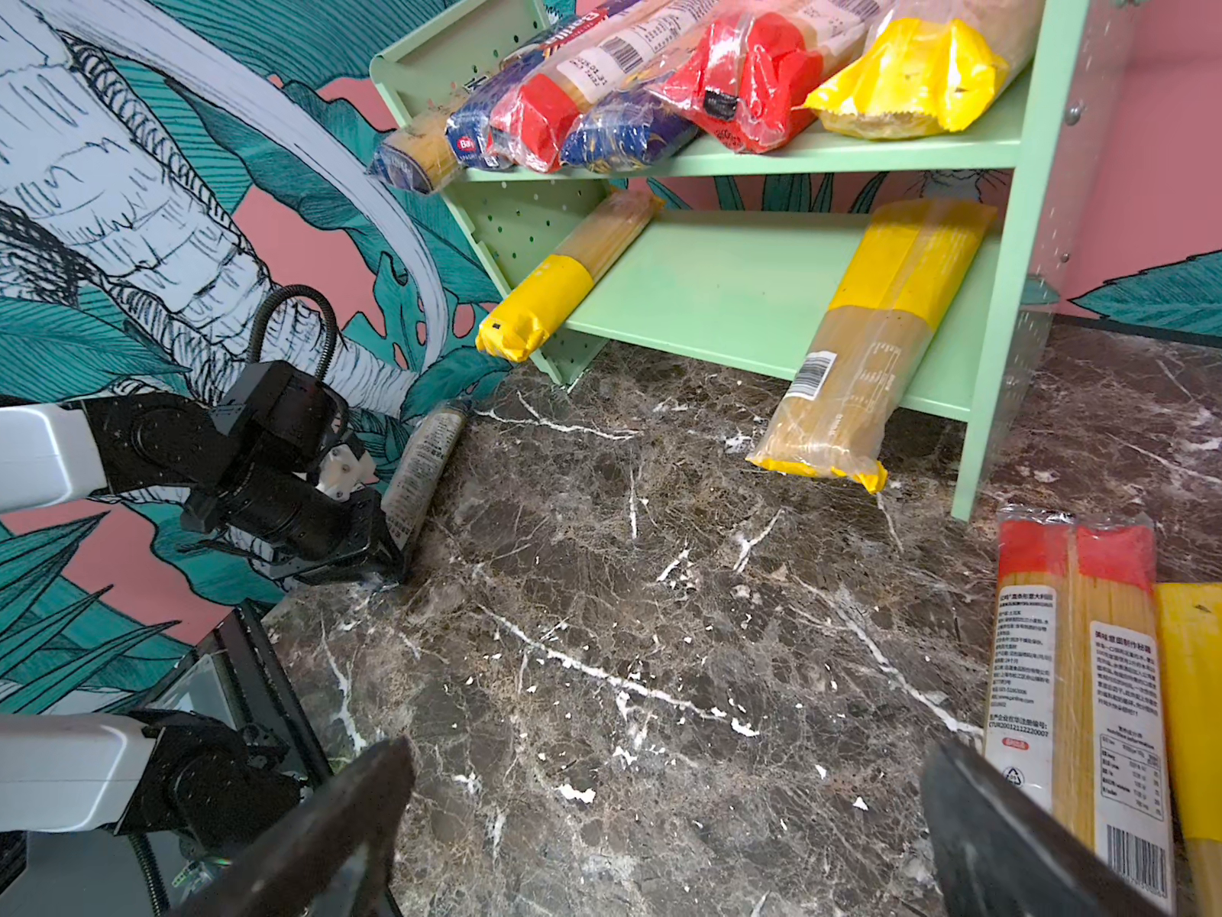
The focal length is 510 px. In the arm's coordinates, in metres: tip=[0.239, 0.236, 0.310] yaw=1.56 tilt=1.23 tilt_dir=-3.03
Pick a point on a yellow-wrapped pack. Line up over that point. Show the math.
Yellow-wrapped pack: at (922, 240)
Where the gripper would land: (818, 911)
Gap right in the image: about 0.165 m
Gap up in the image: about 0.351 m
Image right, in the arm's axes = (cos(yaw), sin(yaw)) = (cos(1.56), sin(1.56)) = (0.011, 1.000)
Image up, in the arm's axes = (-sin(yaw), cos(yaw)) = (-1.000, 0.011)
Move = gap right * image right + gap up * image up = 0.165 * (0.011, 1.000) + 0.351 * (-1.000, 0.011) = (-0.349, 0.169) m
Target = tip + move = (0.239, 0.236) + (-0.349, 0.169) = (-0.110, 0.405) m
Distance to move = sqrt((-0.349)^2 + 0.169^2) = 0.388 m
Lined up to begin with (within 0.02 m)? 0.388 >= 0.02, so no
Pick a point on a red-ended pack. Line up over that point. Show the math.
Red-ended pack: at (774, 46)
Where the gripper would land: (818, 911)
Gap right in the image: about 0.070 m (measured in the arm's xy plane; from this camera angle, the point appears left of the landing spot)
Gap up in the image: about 0.289 m
Image right, in the arm's axes = (cos(yaw), sin(yaw)) = (cos(1.56), sin(1.56)) = (0.011, 1.000)
Image up, in the arm's axes = (-sin(yaw), cos(yaw)) = (-1.000, 0.011)
Move = gap right * image right + gap up * image up = 0.070 * (0.011, 1.000) + 0.289 * (-1.000, 0.011) = (-0.288, 0.073) m
Target = tip + move = (0.239, 0.236) + (-0.288, 0.073) = (-0.049, 0.309) m
Distance to move = sqrt((-0.288)^2 + 0.073^2) = 0.297 m
Lined up to begin with (within 0.02 m)? 0.297 >= 0.02, so no
